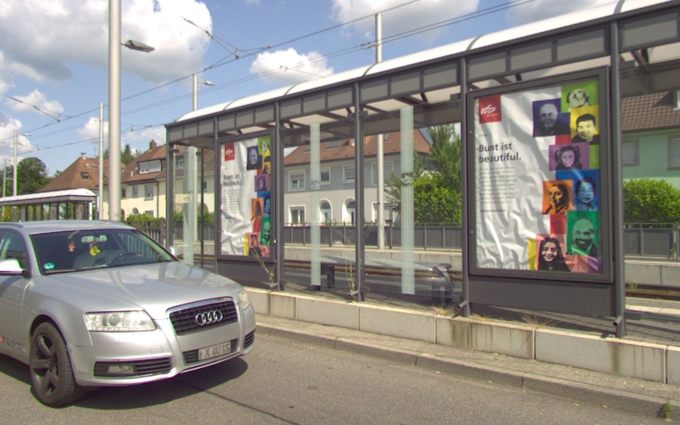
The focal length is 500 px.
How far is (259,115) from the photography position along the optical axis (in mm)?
7224

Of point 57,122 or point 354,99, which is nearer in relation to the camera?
point 354,99

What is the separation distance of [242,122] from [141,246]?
2.57 meters

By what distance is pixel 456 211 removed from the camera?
27.9m

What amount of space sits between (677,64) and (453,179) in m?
23.0

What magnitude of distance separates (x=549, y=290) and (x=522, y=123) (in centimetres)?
157

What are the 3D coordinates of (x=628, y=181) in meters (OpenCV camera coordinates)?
(2.43, -0.26, 4.43)

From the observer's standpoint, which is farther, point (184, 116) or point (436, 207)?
point (436, 207)

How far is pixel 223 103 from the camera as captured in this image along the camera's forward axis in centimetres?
828

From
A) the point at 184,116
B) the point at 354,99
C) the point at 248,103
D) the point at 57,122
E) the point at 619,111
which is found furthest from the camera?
the point at 57,122

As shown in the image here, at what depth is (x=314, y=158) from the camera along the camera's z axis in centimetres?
658

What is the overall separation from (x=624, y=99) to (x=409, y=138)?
2.09 m

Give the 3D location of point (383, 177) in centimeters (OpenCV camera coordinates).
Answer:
(308, -248, 3683)

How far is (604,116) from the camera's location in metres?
4.48

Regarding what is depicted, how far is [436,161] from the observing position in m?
33.9

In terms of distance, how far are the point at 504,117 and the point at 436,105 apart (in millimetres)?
2461

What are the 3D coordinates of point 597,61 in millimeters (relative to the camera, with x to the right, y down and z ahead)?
(2211, -1260, 4484)

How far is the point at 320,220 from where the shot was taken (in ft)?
21.5

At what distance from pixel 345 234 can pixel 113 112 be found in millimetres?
11269

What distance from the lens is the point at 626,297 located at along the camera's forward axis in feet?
14.3

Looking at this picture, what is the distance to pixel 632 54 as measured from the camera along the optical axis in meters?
4.44

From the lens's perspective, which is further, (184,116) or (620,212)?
(184,116)

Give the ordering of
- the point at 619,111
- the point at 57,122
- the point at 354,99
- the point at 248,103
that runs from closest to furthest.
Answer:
the point at 619,111 < the point at 354,99 < the point at 248,103 < the point at 57,122
